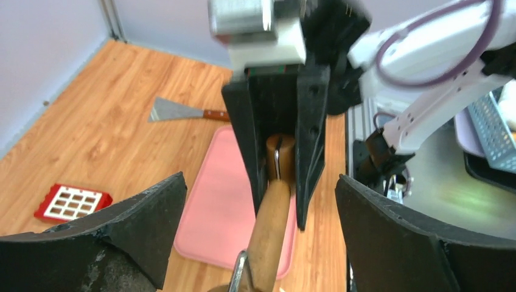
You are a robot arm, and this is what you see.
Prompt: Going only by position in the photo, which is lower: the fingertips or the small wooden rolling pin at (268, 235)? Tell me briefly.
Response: The small wooden rolling pin at (268, 235) is lower in the photo.

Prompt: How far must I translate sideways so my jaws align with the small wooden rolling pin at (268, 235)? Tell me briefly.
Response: Just about 0.5 centimetres right.

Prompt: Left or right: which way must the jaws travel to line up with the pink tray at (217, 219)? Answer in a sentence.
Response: Pretty sure it's left.

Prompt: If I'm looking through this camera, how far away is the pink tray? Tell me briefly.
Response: Depth: 51.5 centimetres.

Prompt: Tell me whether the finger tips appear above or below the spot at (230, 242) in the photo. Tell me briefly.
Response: In the photo, the finger tips are above the spot at (230, 242).

